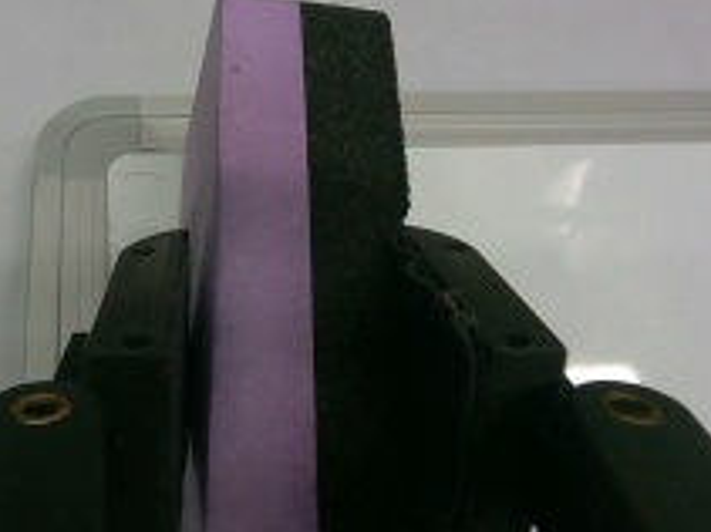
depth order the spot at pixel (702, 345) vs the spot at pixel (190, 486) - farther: spot at pixel (702, 345)
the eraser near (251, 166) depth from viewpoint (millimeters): 89
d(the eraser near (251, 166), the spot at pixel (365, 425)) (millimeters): 33
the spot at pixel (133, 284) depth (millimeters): 84
